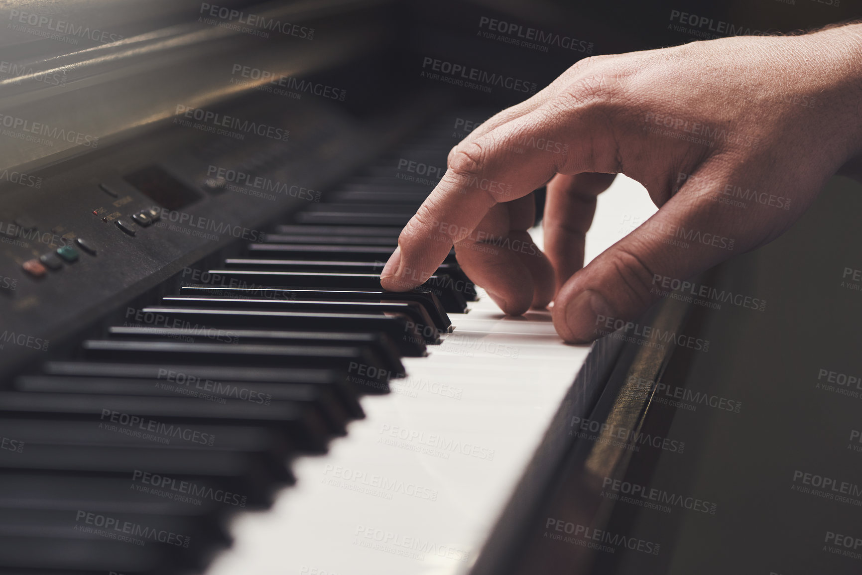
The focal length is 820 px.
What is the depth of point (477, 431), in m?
0.207
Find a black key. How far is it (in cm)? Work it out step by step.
Location: (200, 392)
Edge pixels: (16, 379), (347, 413)
Apparent span = sqrt((347 - 16)**2 + (413 - 379)**2) = 333 px
Real span ~ 8.9 cm
Depth = focal length * real span / apparent span = 820 * 8.9 / 333 = 21.9 cm
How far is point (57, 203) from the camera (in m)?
0.266
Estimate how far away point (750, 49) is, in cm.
26.9
